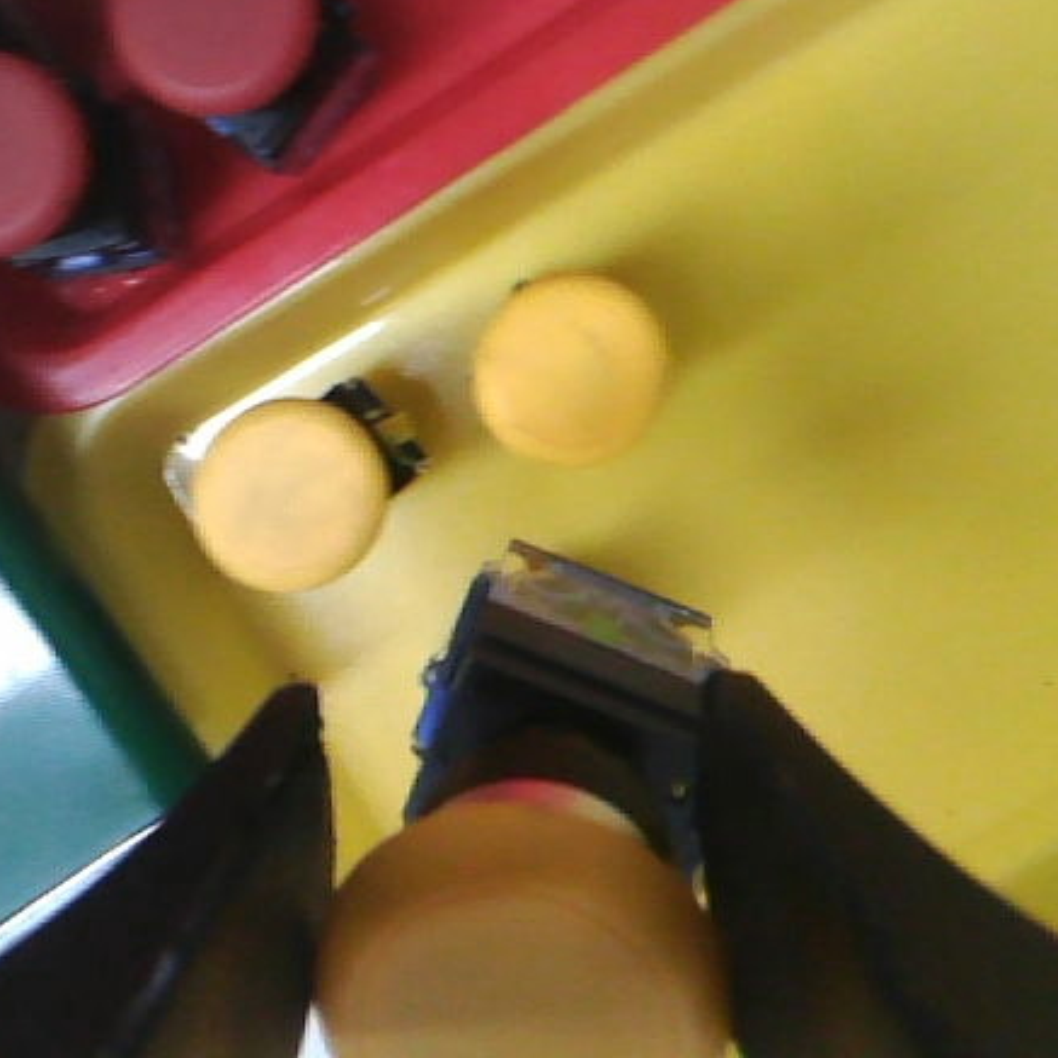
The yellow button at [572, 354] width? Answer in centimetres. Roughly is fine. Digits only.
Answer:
4
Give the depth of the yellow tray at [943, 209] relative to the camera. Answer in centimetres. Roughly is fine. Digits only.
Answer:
30
